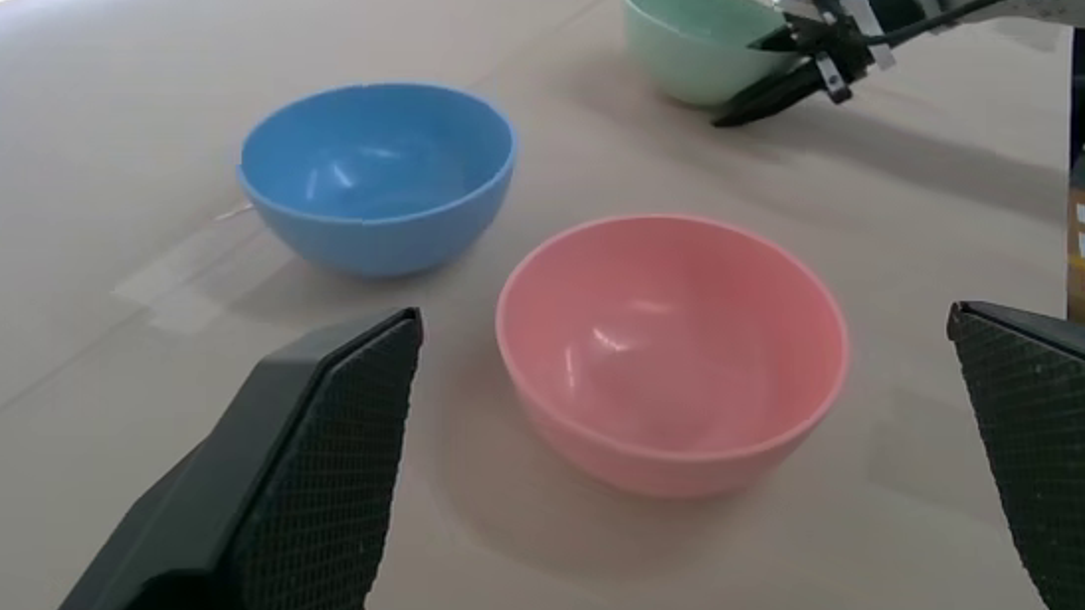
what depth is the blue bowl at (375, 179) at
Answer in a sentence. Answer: The blue bowl at (375, 179) has a depth from the camera of 421 mm.
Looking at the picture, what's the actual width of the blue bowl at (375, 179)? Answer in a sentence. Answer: The real width of the blue bowl at (375, 179) is roughly 121 mm.
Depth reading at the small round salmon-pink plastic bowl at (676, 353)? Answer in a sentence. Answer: Looking through the camera, the small round salmon-pink plastic bowl at (676, 353) is about 344 mm away.
